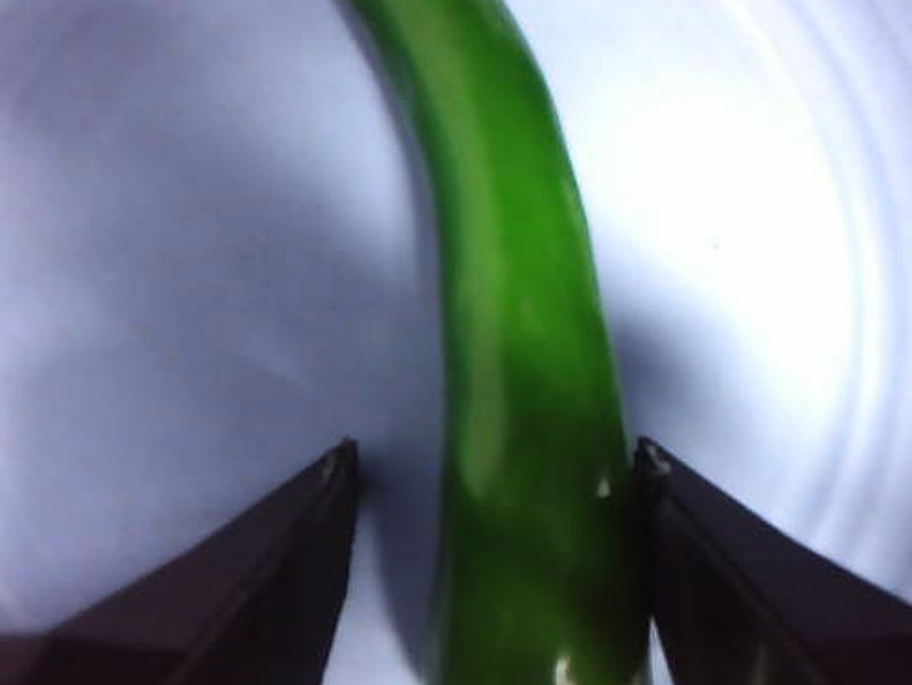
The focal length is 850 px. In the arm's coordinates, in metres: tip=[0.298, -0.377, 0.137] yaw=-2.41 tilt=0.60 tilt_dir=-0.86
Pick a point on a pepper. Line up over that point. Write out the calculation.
Pepper: pixel (519, 373)
Where the gripper would land: (495, 469)
Gap right in the picture ~ 0.003 m
Gap up in the picture ~ 0.012 m
Picture right, in the arm's axes = (cos(yaw), sin(yaw)) = (cos(-2.41), sin(-2.41)) = (-0.744, -0.668)
Picture up, in the arm's axes = (-sin(yaw), cos(yaw)) = (0.668, -0.744)
Move = gap right * picture right + gap up * picture up = 0.003 * (-0.744, -0.668) + 0.012 * (0.668, -0.744) = (0.006, -0.011) m
New position = tip + move = (0.298, -0.377) + (0.006, -0.011) = (0.304, -0.388) m
Distance to move = sqrt(0.006**2 + (-0.011)**2) = 0.013 m
Lined up to begin with (within 0.02 m)? 0.013 < 0.02, so yes
